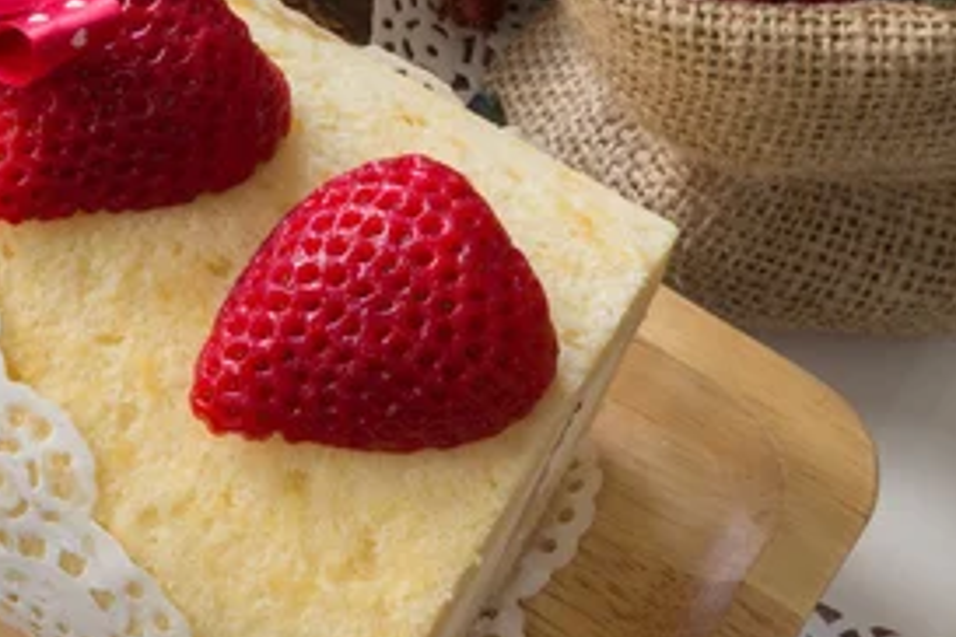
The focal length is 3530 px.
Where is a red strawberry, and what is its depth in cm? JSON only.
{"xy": [379, 320], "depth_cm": 42.5}
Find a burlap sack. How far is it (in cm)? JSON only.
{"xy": [877, 89], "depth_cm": 45.8}
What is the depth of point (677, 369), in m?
0.49
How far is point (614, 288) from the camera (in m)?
0.45
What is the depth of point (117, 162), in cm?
44.2
